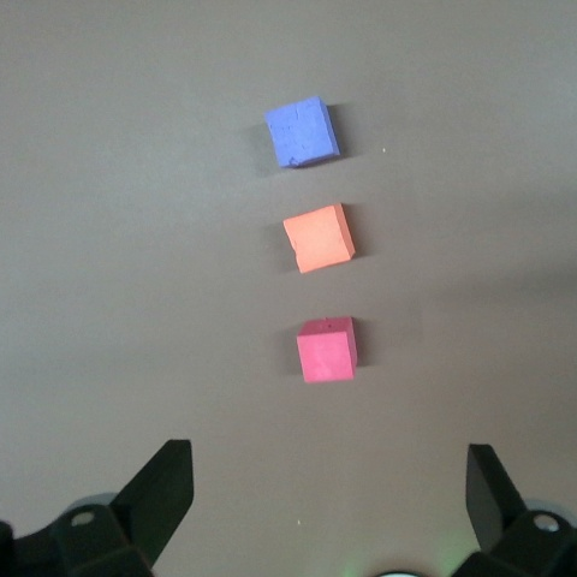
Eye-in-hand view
Question: sideways offset the cube near (301, 125) vs gripper
Answer: left by 0.05 meters

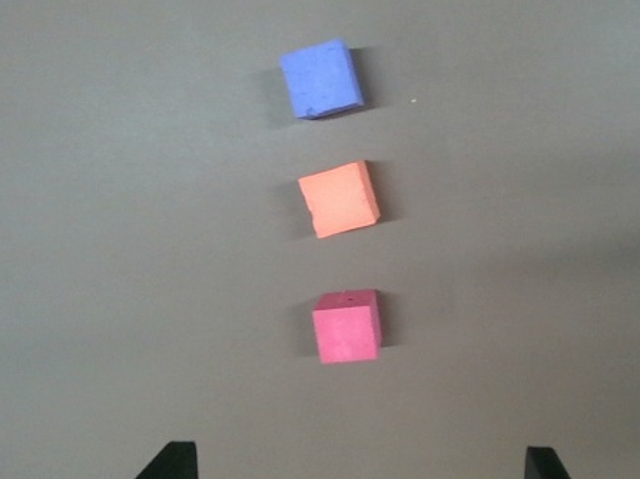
Question: sideways offset the orange block vs gripper
Answer: left by 0.05 meters

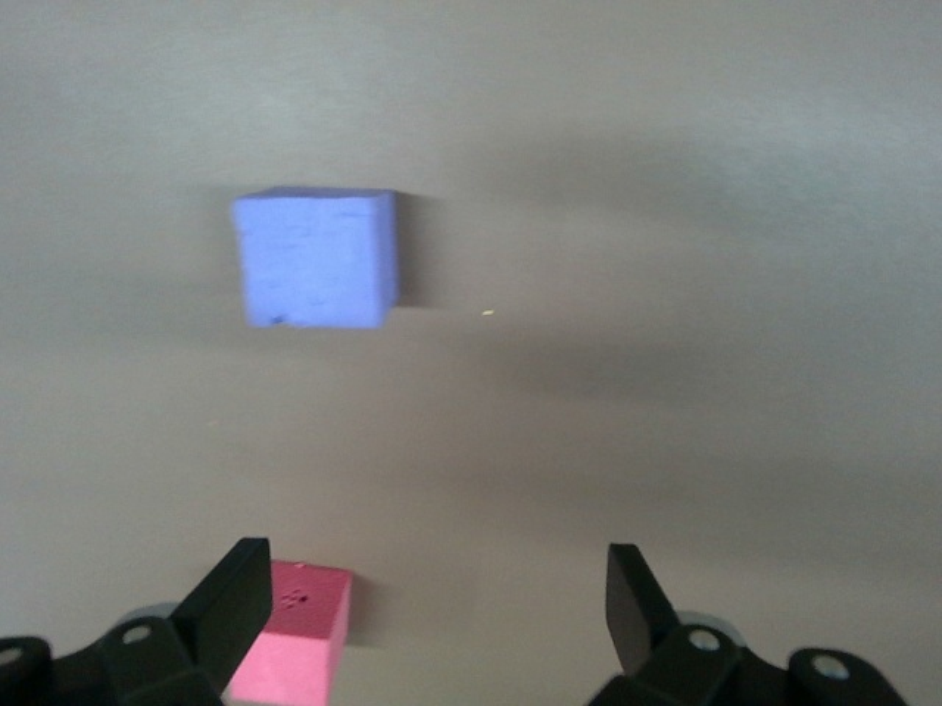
Question: sideways offset the purple-blue cube vs gripper
Answer: left by 0.06 meters

